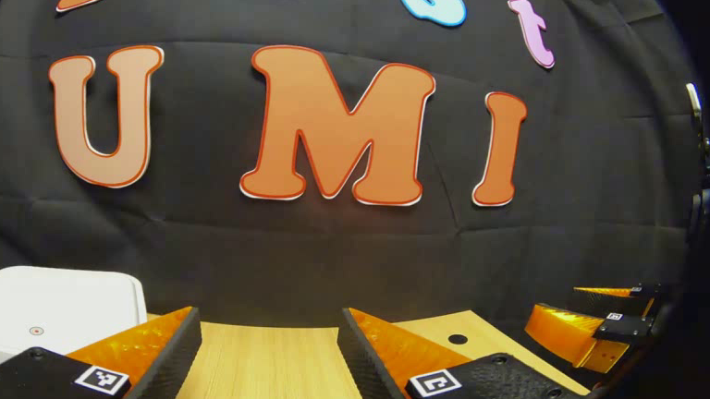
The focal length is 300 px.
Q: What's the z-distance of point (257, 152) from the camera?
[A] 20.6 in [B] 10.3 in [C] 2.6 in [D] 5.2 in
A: [A] 20.6 in
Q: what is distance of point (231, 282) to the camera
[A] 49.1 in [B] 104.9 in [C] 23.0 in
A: [C] 23.0 in
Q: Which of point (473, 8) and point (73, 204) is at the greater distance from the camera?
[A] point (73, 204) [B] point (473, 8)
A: [B] point (473, 8)
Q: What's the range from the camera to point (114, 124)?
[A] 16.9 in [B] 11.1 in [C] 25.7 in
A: [A] 16.9 in
